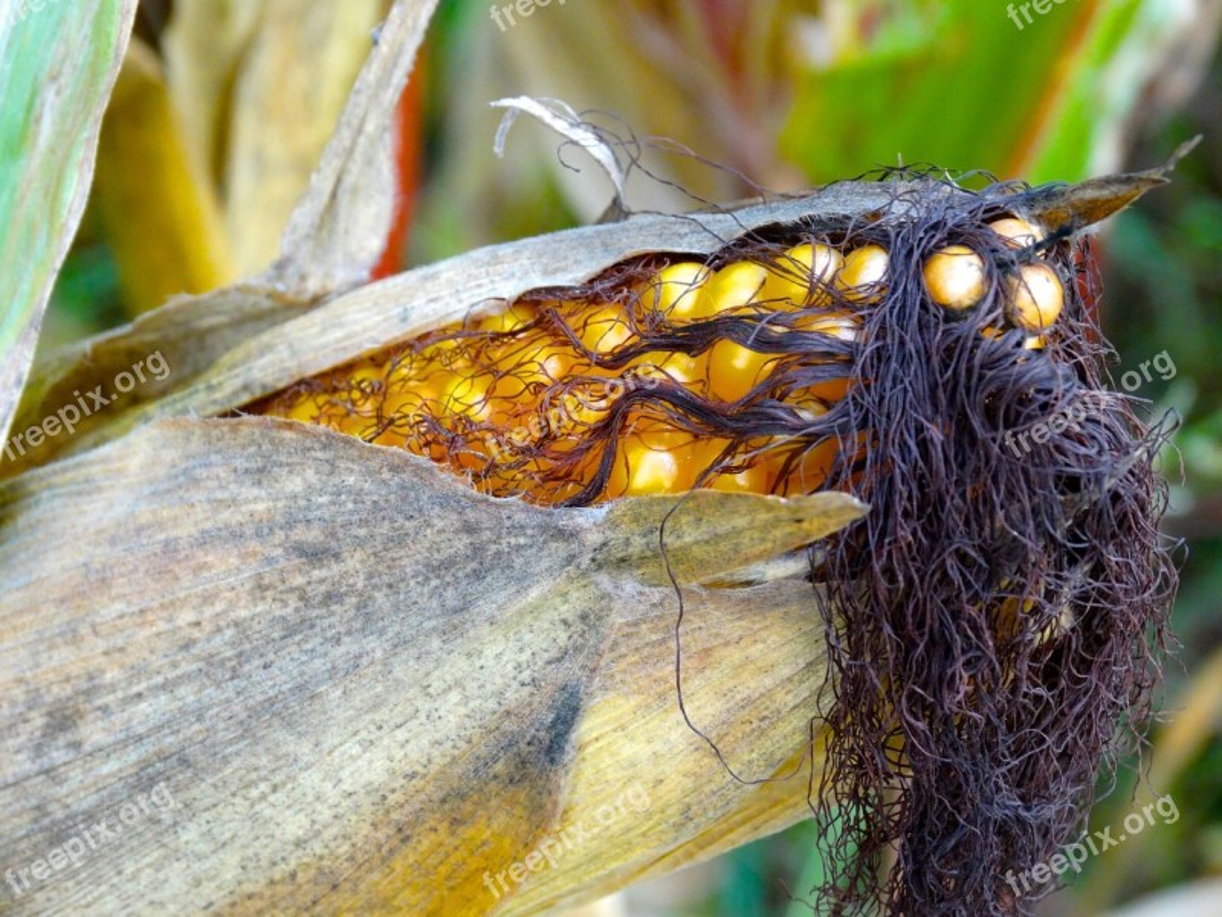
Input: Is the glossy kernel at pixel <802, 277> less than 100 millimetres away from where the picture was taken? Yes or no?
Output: no
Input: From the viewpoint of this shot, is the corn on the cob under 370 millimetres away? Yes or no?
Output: yes
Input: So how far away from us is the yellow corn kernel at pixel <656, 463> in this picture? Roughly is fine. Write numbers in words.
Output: one hundred eighty-nine millimetres
